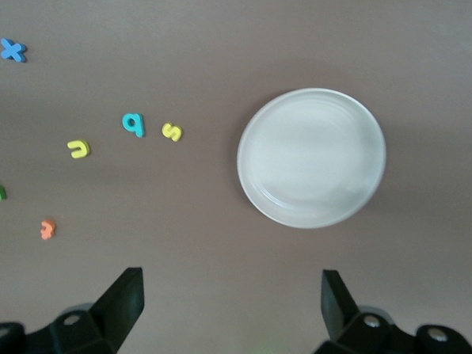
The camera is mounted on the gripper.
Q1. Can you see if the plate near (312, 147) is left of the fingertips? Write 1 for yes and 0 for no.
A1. 0

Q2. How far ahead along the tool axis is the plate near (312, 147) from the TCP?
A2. approx. 27.1 centimeters

